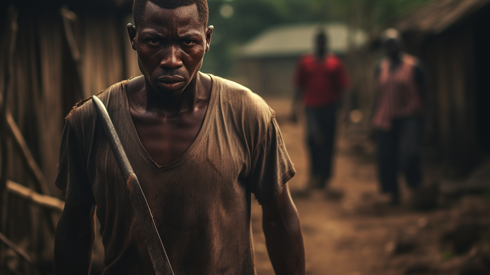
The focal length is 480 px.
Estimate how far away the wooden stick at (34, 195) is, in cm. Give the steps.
Endpoints: (6, 185), (63, 207)
Physical size ≈ 42.1 cm
Apparent size = √((63 - 6)² + (207 - 185)²) = 61 px
Depth = focal length · physical size / apparent size = 480 · 42.1 / 61 = 331.3 cm
